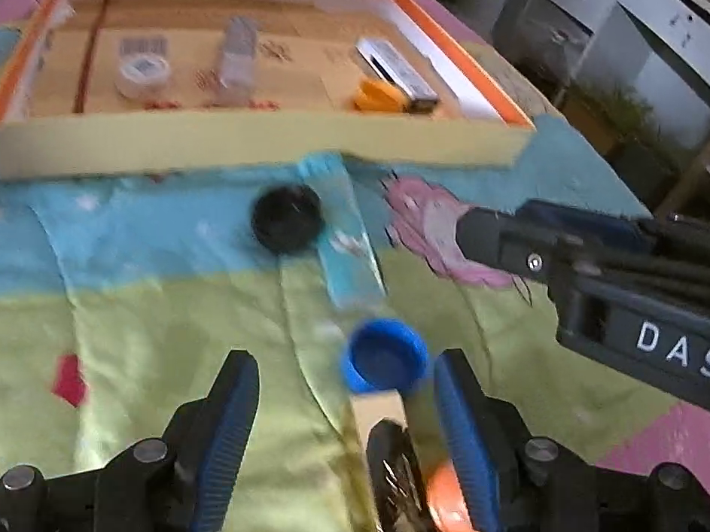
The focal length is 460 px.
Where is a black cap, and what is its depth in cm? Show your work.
Pixel: (287, 217)
Edge pixels: (251, 228), (323, 211)
Apparent span = √((323 − 251)² + (228 − 211)²) = 74 px
True span ≈ 3.0 cm
Depth = focal length × true span / apparent span = 460 × 3.0 / 74 = 18.6 cm
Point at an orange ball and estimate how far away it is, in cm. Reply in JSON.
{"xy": [449, 503], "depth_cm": 11.7}
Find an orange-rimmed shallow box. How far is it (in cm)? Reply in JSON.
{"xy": [250, 156], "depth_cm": 21.1}
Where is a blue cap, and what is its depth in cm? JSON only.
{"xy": [383, 356], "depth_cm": 16.8}
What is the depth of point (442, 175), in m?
0.255
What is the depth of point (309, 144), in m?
0.217
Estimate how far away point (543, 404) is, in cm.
17.4
